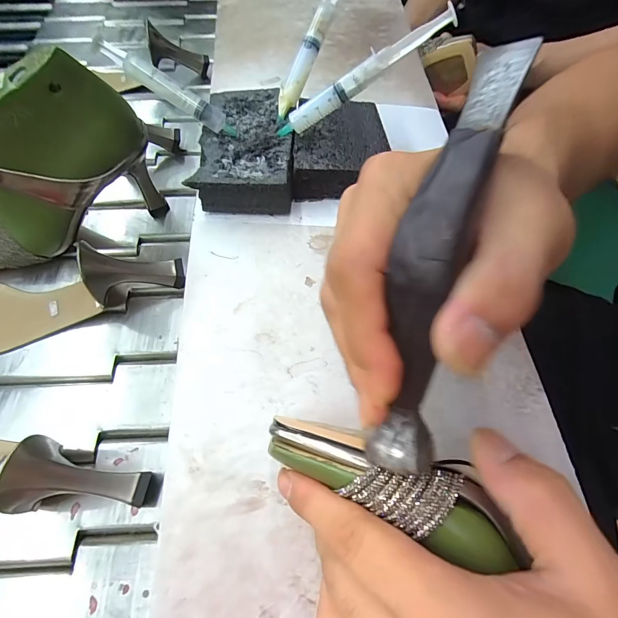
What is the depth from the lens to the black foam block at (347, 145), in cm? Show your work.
Opposite edges: (292, 189), (385, 132)
Physical size parallel to the image plane ≈ 9.9 cm
Size in the image = √((385 - 292)² + (189 - 132)²) = 109 px
Focal length ≈ 360 px
Distance = focal length × physical size / size in the image = 360 × 9.9 / 109 = 32.7 cm
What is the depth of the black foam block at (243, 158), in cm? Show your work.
Opposite edges: (238, 90), (238, 214)
Physical size parallel to the image plane ≈ 11.1 cm
Size in the image = 214 - 90 = 124 px
Distance = focal length × physical size / size in the image = 360 × 11.1 / 124 = 32.2 cm
